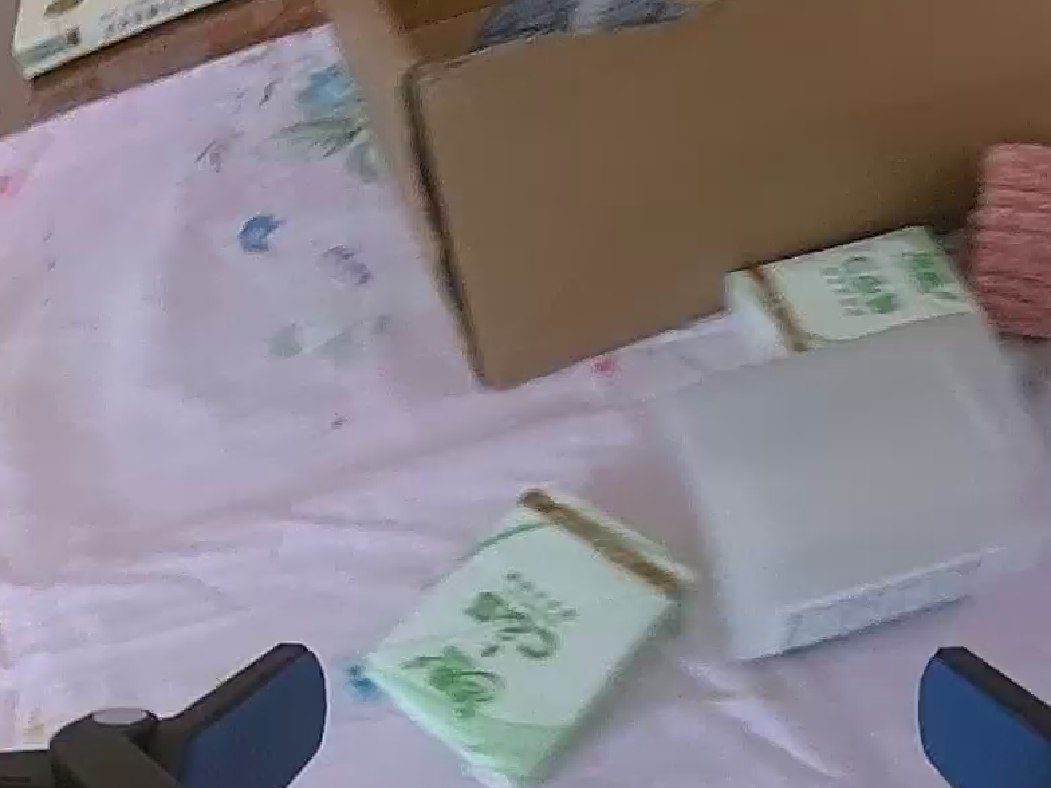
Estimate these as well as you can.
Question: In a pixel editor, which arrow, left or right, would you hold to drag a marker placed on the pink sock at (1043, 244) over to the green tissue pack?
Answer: left

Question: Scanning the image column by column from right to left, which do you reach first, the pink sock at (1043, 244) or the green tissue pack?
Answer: the pink sock

